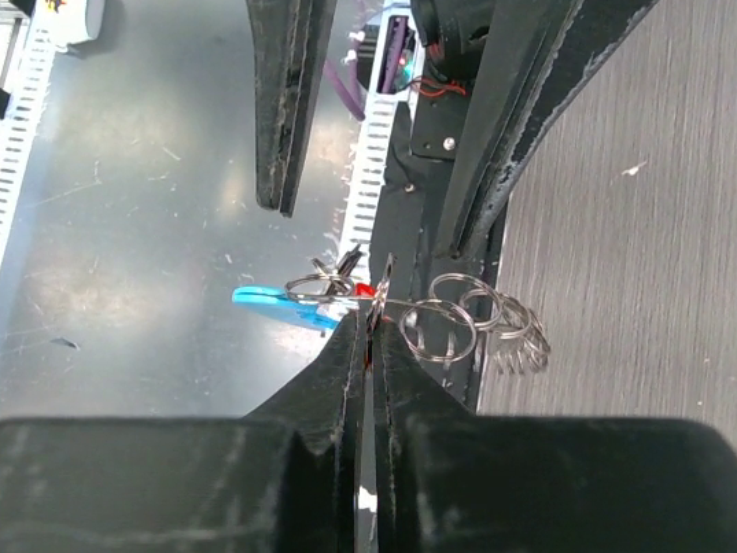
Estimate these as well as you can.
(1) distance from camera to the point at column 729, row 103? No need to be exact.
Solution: Estimated at 17 inches.
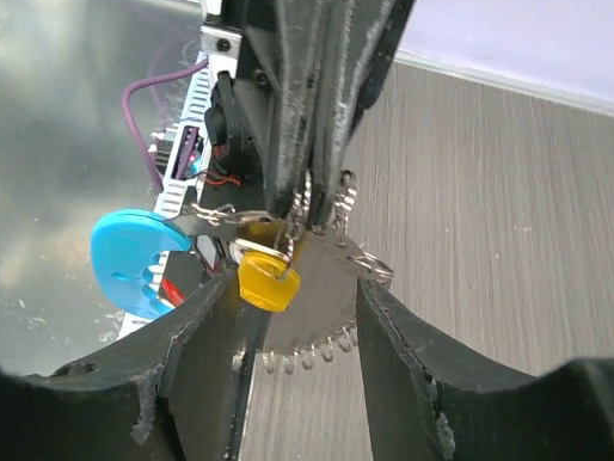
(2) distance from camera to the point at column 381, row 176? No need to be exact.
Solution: Estimated at 24 inches.
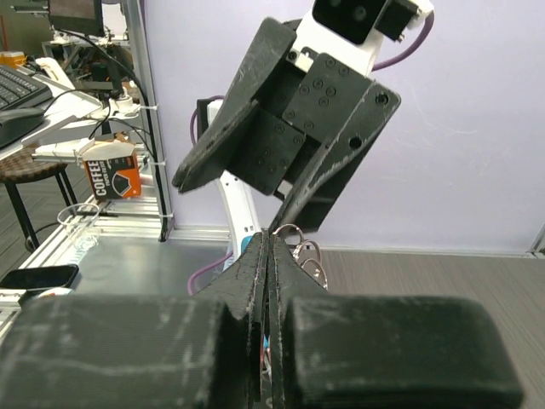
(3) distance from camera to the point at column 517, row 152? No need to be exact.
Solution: Estimated at 30 inches.
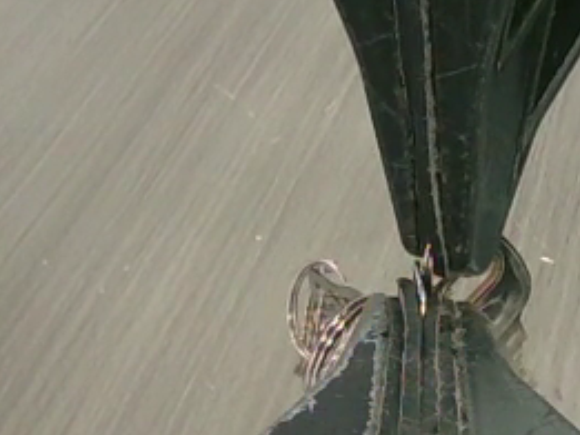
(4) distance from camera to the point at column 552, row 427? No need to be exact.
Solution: Estimated at 3 inches.
